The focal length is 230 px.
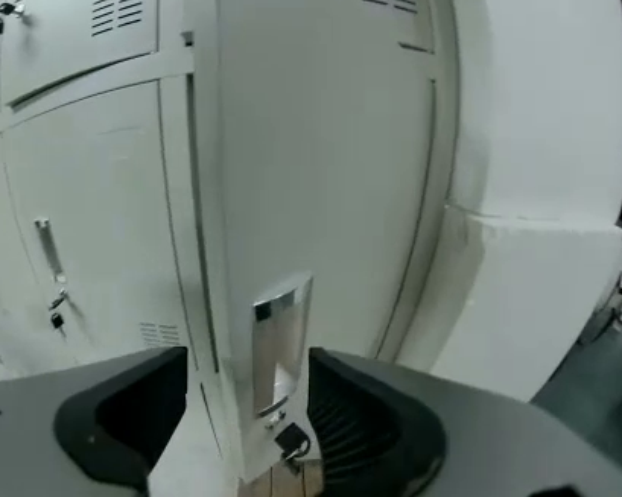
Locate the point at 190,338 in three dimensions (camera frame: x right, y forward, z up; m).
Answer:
(-0.169, 0.294, -0.136)

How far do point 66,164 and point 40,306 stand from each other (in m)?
0.30

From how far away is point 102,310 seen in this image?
25.3cm

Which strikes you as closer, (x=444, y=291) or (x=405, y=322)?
(x=444, y=291)

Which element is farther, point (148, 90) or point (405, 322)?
point (405, 322)

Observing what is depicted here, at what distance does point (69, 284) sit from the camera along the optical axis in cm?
22.6

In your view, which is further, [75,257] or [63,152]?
[75,257]

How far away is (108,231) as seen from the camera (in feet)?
0.69

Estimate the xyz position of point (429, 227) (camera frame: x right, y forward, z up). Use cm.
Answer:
(14.1, 27.2, 2.4)

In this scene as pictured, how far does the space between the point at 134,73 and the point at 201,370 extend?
425mm

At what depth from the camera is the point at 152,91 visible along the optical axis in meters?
0.17

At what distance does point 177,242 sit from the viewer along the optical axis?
0.23 meters

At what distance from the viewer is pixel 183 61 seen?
0.16 meters

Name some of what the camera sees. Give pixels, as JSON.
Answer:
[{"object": "door handle", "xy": [276, 339]}]

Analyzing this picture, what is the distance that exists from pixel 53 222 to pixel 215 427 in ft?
1.67

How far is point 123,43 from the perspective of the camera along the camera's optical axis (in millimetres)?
133

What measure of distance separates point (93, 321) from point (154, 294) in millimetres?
153

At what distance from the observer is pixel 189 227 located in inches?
9.03
